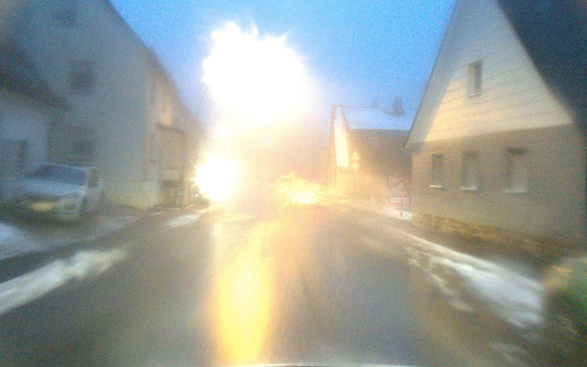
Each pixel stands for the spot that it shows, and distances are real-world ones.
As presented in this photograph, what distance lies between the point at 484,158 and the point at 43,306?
10687mm

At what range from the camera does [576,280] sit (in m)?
3.91

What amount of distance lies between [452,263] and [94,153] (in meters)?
16.9

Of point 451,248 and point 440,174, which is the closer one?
point 451,248

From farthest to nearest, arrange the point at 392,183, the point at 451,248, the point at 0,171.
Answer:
1. the point at 392,183
2. the point at 0,171
3. the point at 451,248

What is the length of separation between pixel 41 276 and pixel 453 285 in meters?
6.03

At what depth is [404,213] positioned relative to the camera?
26064 mm

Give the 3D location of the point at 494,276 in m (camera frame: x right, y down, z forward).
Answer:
(3.27, 1.51, 8.21)

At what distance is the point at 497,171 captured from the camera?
1198 centimetres

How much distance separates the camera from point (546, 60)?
411 inches

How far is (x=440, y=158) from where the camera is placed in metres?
15.5

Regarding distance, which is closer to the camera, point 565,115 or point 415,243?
point 565,115

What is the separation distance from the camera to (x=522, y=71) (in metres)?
11.3

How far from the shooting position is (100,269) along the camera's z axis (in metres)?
8.19

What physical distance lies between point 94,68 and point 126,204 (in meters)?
5.79

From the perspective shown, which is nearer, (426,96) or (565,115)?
(565,115)

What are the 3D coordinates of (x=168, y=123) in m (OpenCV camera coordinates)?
(-7.42, -3.11, 28.16)

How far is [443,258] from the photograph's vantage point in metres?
10.2

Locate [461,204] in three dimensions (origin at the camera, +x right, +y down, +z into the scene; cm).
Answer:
(459, 64, 1388)

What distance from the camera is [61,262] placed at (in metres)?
7.84

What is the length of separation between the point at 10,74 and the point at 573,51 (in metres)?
15.1

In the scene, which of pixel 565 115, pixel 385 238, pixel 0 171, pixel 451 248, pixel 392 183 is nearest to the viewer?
pixel 565 115

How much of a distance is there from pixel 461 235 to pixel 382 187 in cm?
2243
